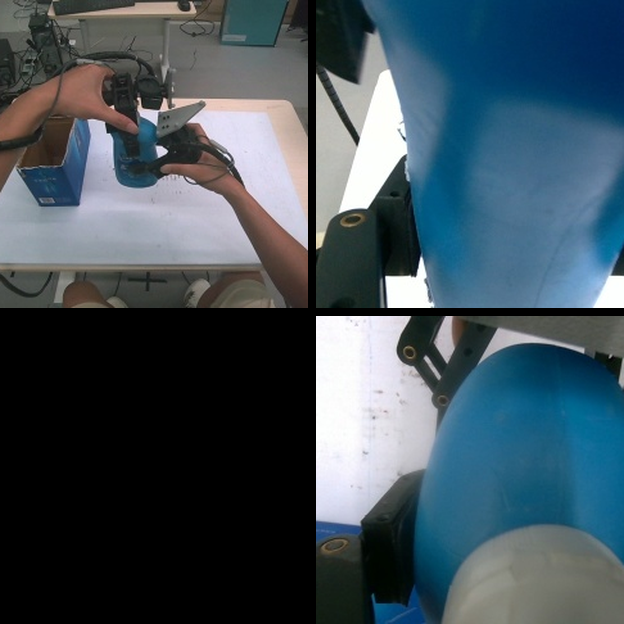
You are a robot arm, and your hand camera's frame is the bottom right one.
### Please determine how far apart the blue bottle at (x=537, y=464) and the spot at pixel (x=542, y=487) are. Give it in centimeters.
0.6 centimeters

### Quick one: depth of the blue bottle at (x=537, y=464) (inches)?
2.6 inches

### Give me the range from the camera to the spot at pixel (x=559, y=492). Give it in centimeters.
6.3 centimeters

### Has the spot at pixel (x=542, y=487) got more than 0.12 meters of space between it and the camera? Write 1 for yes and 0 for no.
0

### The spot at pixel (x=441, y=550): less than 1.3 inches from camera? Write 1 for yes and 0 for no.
0

